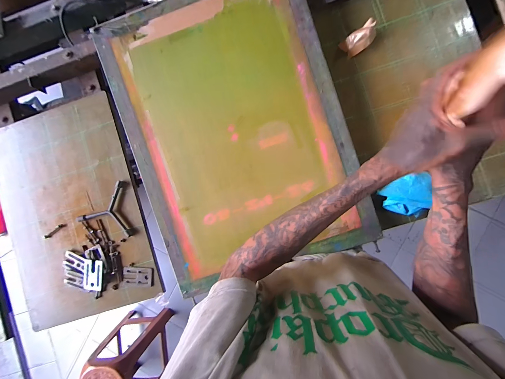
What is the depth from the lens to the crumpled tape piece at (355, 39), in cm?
56.2
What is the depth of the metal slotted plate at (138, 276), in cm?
61.5
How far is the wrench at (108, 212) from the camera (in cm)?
61.4
